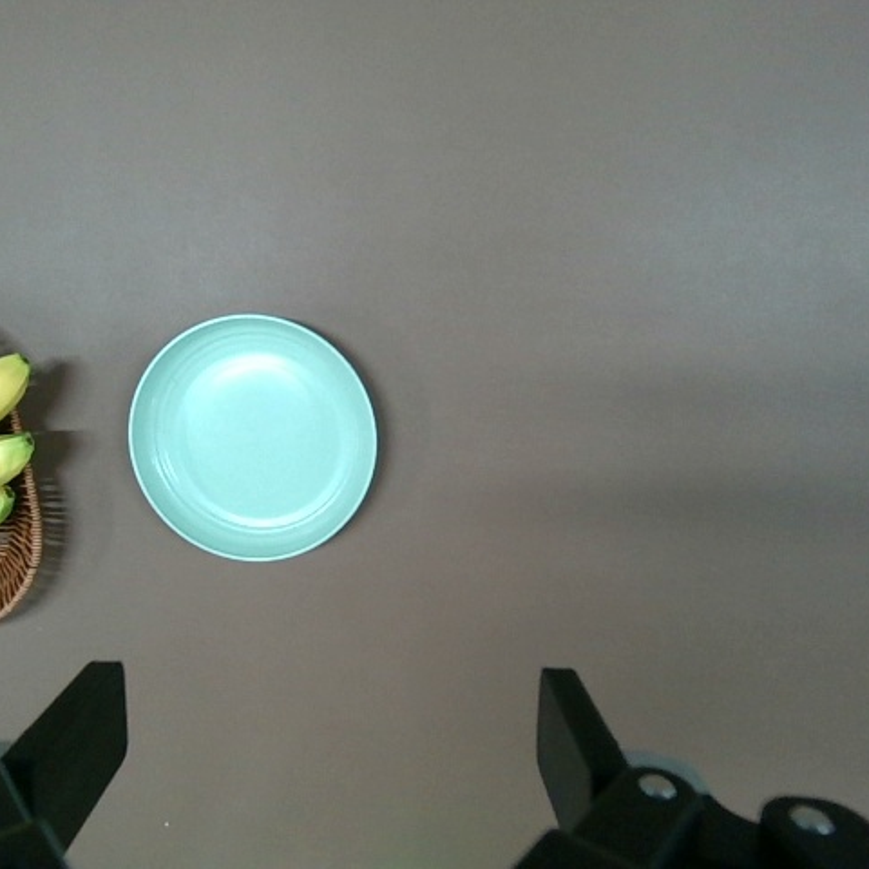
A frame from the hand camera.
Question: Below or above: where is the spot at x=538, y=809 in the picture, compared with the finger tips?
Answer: below

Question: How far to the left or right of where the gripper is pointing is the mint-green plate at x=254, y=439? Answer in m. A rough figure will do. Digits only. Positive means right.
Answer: -0.09

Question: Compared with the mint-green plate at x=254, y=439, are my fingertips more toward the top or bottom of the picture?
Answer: bottom

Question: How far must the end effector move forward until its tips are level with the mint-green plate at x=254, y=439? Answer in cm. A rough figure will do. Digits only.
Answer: 42

